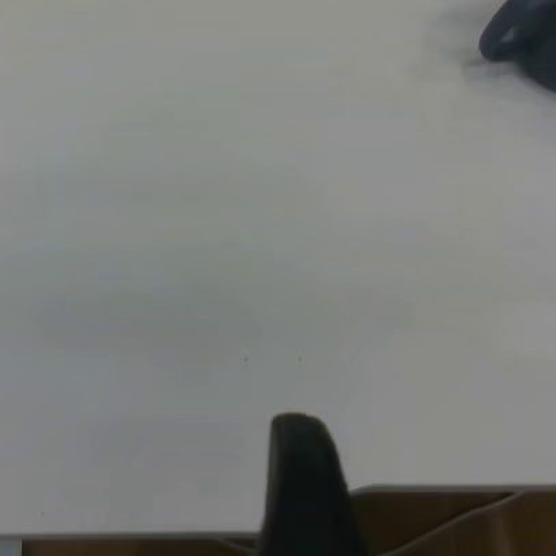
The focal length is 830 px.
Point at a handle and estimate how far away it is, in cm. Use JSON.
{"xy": [522, 12], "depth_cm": 54.1}
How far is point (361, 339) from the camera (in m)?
0.507
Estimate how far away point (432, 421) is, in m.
0.486
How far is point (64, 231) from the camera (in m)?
0.536
